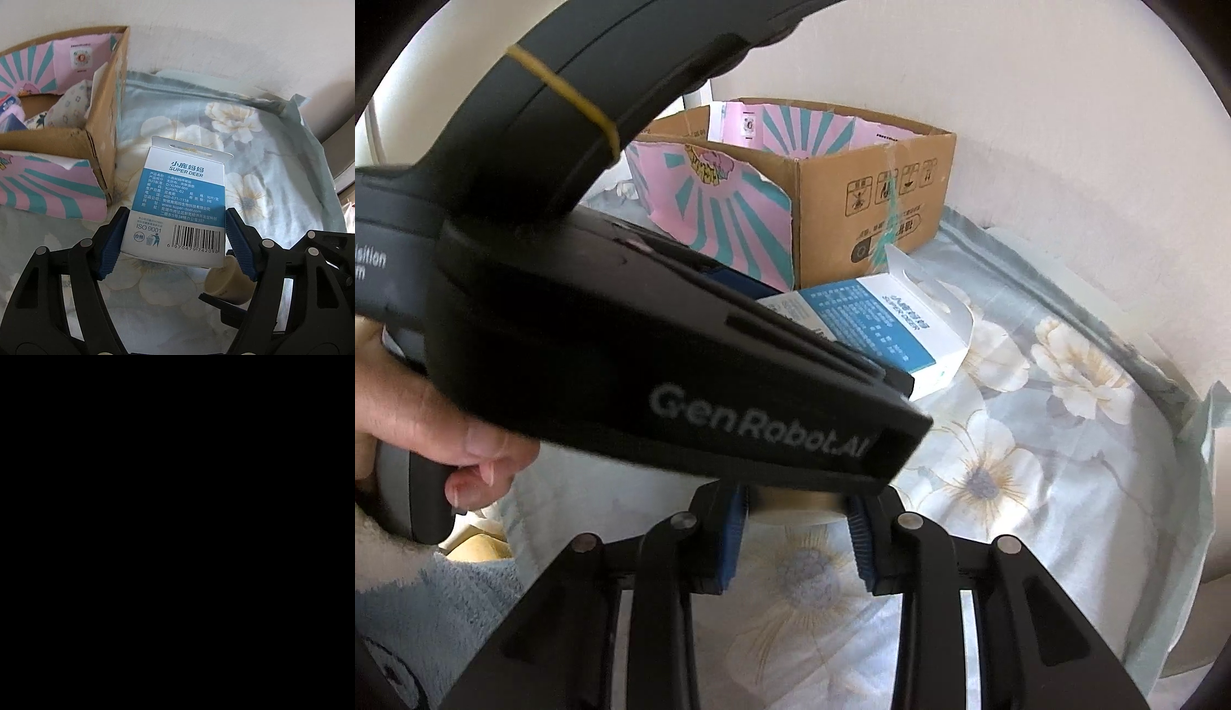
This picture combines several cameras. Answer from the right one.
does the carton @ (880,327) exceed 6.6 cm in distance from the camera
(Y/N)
Y.
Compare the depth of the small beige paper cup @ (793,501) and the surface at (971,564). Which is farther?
The small beige paper cup @ (793,501).
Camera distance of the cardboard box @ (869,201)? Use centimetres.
17.1 cm.
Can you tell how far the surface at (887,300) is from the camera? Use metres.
0.152 m.
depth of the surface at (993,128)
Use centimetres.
16.5 cm.
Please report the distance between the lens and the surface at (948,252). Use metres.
0.246 m.
